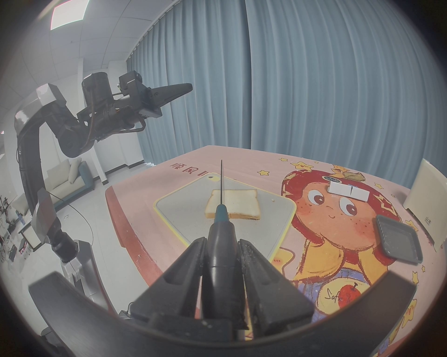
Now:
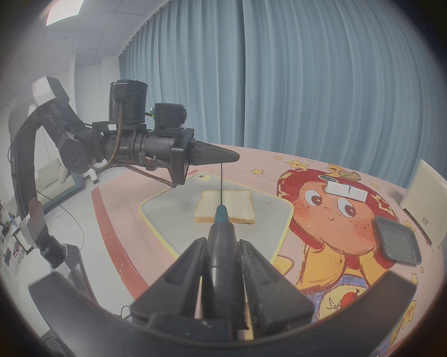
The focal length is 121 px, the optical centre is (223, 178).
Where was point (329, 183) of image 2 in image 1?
[331, 183]
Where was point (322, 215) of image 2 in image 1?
[324, 213]
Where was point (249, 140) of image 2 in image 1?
[256, 142]
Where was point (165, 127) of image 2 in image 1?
moved
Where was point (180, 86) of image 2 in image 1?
hidden
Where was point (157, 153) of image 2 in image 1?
moved
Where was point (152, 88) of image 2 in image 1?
hidden
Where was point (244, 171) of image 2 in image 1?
[251, 173]
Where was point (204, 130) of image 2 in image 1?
[212, 133]
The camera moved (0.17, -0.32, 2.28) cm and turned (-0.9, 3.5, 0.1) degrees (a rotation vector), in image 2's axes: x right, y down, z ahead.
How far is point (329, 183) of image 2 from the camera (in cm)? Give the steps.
In image 1: (331, 183)
Lens distortion: too large to triangulate
Depth: about 23.2 cm
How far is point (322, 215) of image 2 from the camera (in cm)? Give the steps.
In image 1: (324, 213)
Lens distortion: too large to triangulate
Depth: about 18.2 cm
